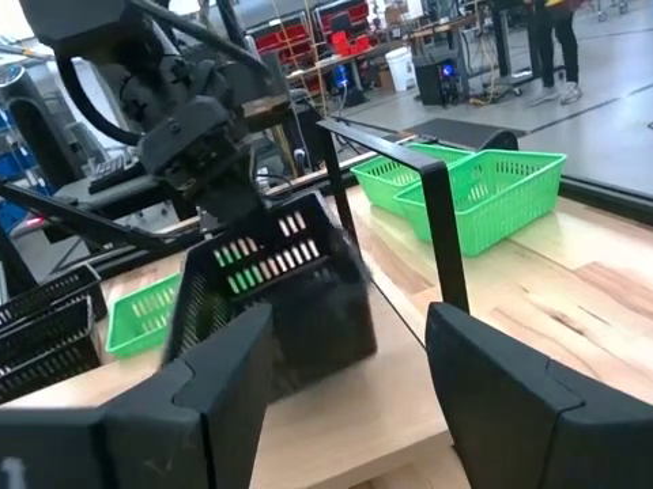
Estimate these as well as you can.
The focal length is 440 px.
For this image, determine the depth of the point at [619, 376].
About 11.3 in.
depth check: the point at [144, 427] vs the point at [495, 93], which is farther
The point at [495, 93].
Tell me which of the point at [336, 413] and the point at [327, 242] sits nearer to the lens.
The point at [336, 413].
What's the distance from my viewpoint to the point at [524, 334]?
About 13.7 in.
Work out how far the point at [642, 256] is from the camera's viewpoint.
About 15.4 in.
